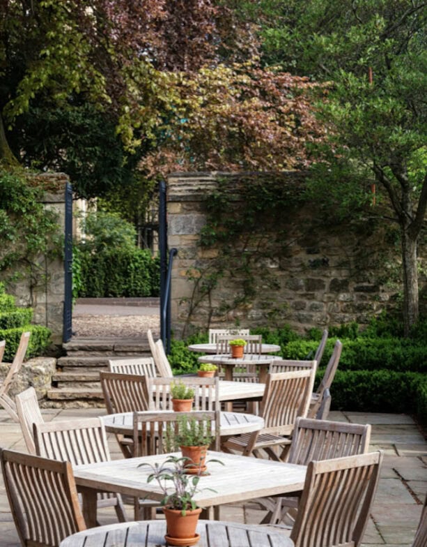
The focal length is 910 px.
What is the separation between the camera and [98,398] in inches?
420

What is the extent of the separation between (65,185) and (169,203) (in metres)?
1.37

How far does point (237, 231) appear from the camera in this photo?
1187 cm

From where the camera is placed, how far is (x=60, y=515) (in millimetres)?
3529

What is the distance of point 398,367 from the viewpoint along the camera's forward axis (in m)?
10.5

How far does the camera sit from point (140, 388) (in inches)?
231

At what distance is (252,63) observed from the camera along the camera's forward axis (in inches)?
678

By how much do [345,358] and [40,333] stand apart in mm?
3774

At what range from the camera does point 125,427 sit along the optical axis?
5.14 m

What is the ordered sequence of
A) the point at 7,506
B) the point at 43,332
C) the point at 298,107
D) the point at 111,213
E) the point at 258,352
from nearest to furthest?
the point at 7,506 → the point at 258,352 → the point at 43,332 → the point at 298,107 → the point at 111,213

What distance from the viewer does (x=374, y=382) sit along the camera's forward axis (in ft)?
33.0

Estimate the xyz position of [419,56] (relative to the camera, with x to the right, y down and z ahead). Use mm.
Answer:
(2340, -2455, 10375)

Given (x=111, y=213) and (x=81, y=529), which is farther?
(x=111, y=213)

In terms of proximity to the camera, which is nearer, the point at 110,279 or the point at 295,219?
the point at 295,219

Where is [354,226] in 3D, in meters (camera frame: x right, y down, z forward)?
(1.82, -0.61, 11.84)

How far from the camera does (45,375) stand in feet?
35.4

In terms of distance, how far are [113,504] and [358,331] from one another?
7.35m

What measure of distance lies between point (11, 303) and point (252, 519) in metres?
6.59

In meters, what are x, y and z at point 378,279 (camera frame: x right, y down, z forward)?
(2.12, 0.08, 11.75)

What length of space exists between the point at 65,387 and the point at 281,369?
479 cm

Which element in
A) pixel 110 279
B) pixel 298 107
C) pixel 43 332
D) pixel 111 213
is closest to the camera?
pixel 43 332

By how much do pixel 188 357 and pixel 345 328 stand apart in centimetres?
205

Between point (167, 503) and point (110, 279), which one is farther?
point (110, 279)
